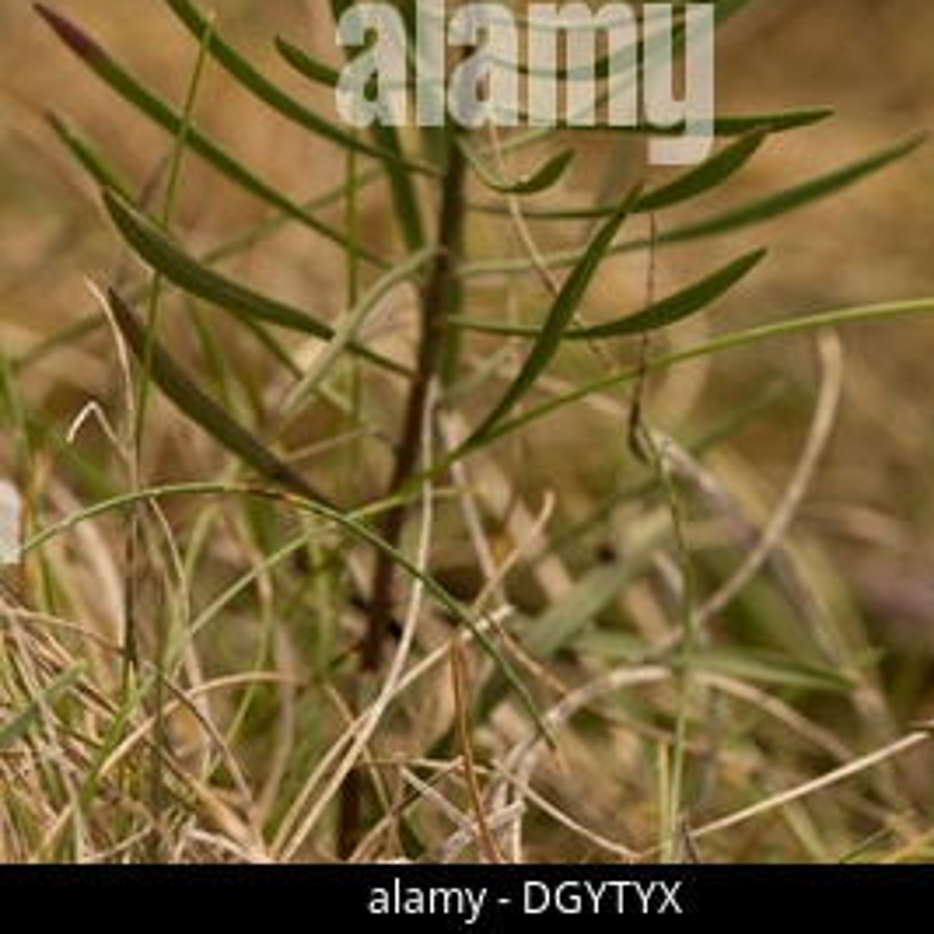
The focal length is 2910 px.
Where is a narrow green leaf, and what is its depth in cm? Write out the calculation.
Pixel: (176, 120)
Endpoints: (36, 8), (341, 243)
Apparent size = sqrt((341 - 36)**2 + (243 - 8)**2) = 385 px
Physical size ~ 3.6 cm
Depth = focal length * physical size / apparent size = 2910 * 3.6 / 385 = 27.2 cm
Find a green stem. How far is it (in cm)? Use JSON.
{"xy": [446, 183], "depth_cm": 27.9}
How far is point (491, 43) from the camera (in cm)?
27.9
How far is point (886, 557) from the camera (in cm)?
37.3
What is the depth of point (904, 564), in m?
0.370
